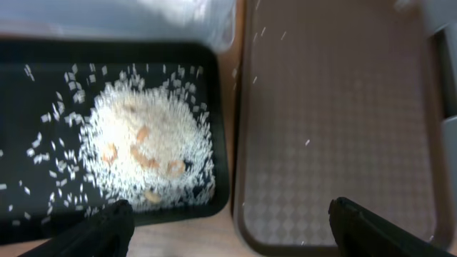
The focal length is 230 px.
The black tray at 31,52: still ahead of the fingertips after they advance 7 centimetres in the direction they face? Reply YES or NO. YES.
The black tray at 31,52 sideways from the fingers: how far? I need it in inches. 8.2 inches left.
